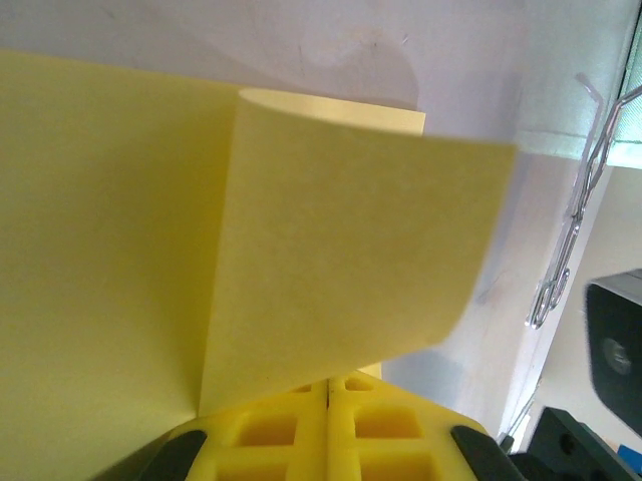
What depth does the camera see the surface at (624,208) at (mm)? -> 580 millimeters.
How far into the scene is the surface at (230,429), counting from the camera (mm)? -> 65 millimeters.
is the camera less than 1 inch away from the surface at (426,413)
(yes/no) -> No.
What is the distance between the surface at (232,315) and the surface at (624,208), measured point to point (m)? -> 0.696 meters.
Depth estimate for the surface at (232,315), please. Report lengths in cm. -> 6.6 centimeters.
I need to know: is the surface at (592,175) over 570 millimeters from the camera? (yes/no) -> No.
